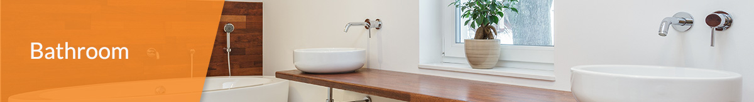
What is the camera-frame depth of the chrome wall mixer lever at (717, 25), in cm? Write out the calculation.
Opposite edges: (714, 11), (714, 46)
Physical span across the line of sight ≈ 8.6 cm
Span in pixels = 46 - 11 = 35 px
Focal length ≈ 550 px
Depth = focal length * physical span / span in pixels = 550 * 8.6 / 35 = 135.1 cm
